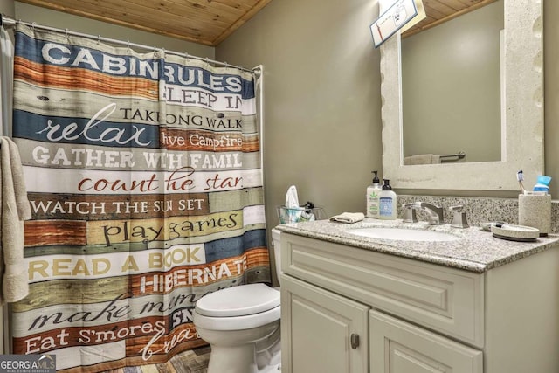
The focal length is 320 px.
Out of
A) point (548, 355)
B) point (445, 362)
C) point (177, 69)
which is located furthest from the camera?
point (177, 69)

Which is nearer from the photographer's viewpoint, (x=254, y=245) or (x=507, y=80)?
(x=507, y=80)

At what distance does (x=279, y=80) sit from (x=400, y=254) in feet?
5.52

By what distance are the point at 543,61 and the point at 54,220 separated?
226 cm

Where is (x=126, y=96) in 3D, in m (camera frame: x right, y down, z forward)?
(-0.91, -0.54, 1.88)

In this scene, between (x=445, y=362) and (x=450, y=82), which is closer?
(x=445, y=362)

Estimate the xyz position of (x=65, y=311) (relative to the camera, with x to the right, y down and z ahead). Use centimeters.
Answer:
(-118, 69, 174)

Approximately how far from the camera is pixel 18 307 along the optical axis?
1.60 metres

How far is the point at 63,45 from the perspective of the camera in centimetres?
172

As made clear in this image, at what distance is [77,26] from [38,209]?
1.64 metres

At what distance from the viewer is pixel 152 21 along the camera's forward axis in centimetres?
262

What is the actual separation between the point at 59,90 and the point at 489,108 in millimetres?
2055

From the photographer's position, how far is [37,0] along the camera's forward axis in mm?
2283

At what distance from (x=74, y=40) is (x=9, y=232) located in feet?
3.66

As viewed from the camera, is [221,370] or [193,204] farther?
[193,204]

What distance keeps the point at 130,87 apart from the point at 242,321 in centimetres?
148

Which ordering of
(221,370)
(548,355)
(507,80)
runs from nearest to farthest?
(548,355) < (507,80) < (221,370)

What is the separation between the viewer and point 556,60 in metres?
1.01

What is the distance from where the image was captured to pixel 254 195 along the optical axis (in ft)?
7.57

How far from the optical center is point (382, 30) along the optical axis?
1.46 m

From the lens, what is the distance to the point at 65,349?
5.72 ft

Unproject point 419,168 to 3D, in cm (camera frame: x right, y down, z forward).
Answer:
(61, -8, 137)

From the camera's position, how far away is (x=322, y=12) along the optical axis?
6.03 ft
